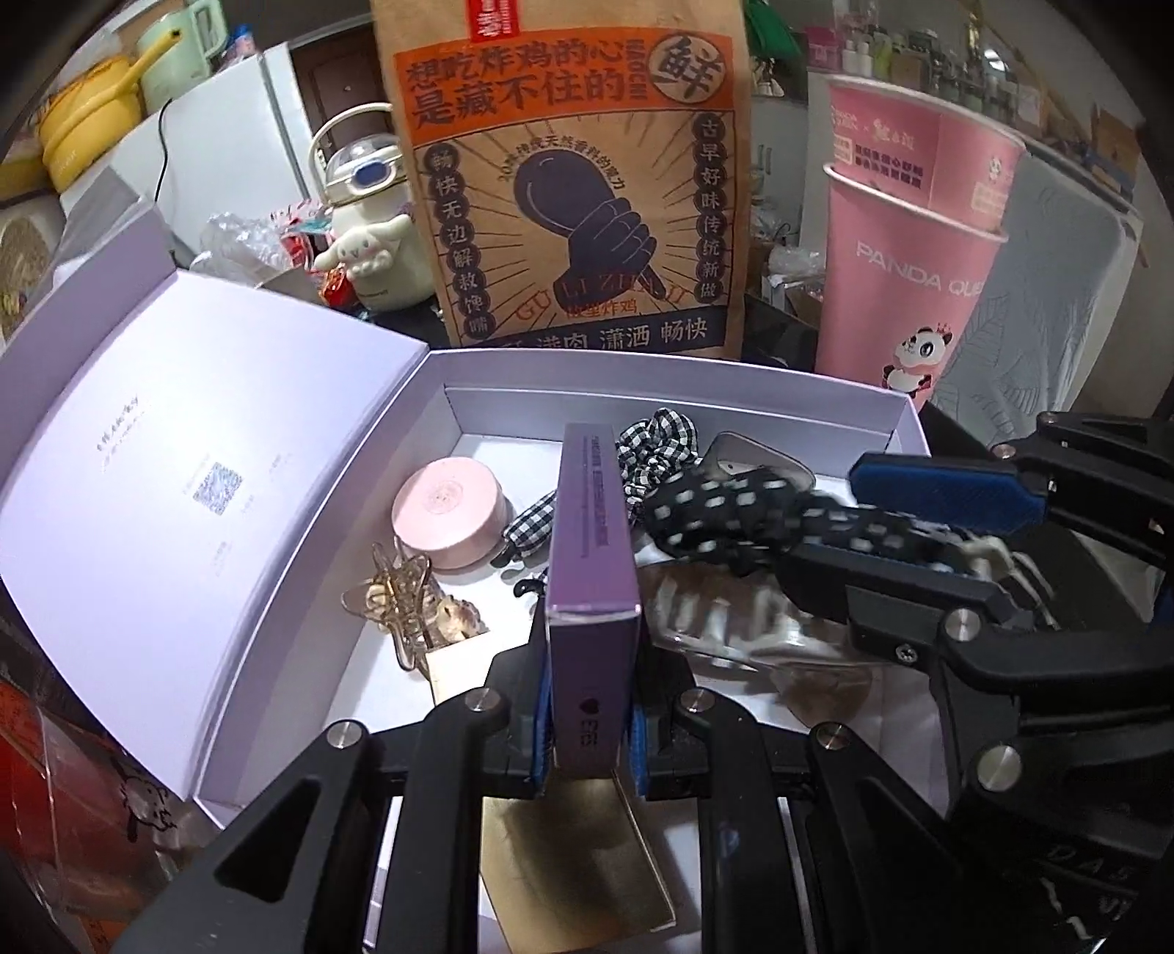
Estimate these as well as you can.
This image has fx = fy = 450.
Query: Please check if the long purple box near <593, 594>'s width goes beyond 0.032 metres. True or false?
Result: False.
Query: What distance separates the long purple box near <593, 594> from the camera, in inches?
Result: 3
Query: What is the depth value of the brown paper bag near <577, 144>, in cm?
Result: 15
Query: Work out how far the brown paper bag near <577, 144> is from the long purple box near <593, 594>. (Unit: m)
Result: 0.18
